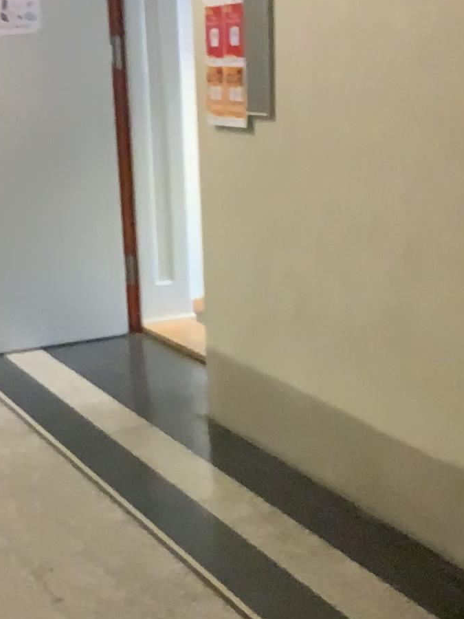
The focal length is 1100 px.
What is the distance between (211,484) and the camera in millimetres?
3801

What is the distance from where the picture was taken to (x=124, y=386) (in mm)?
4896

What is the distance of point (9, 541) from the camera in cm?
340

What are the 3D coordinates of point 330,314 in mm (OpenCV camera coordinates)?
(319, 17, 3631)

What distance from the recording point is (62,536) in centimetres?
344

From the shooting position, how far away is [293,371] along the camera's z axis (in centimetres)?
389

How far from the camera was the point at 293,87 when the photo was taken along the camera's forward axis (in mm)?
3651

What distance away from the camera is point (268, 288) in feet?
13.0

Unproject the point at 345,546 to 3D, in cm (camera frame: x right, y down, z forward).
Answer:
(34, 72, 332)

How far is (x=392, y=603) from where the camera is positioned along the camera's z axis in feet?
9.72

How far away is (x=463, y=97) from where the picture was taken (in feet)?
9.52

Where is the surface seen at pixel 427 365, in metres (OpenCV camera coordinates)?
(0.56, 0.16, 3.20)
